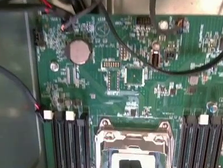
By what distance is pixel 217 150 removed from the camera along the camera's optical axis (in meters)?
0.20

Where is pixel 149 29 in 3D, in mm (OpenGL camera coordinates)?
(32, 45, -190)

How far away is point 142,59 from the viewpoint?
0.19 meters

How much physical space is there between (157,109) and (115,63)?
57 millimetres

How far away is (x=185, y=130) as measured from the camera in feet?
0.67

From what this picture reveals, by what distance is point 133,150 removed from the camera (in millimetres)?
210

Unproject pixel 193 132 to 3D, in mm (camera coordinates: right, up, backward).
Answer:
(76, -45, -202)

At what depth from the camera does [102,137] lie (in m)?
0.21

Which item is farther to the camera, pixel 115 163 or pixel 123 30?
pixel 115 163

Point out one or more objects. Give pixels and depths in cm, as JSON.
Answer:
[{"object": "cpu", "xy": [110, 163], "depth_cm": 21.7}, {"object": "processor socket", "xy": [131, 136], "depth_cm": 20.8}, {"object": "motherboard", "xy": [124, 79], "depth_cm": 20.2}]

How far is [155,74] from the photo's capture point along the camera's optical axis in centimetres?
19.8

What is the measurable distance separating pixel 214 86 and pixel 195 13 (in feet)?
0.21

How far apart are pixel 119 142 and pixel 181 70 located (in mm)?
88

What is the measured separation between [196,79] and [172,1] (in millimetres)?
69

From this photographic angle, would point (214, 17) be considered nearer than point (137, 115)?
Yes

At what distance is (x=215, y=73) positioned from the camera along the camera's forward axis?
0.628ft

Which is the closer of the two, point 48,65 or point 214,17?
point 214,17

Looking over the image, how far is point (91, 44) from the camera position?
0.20 m
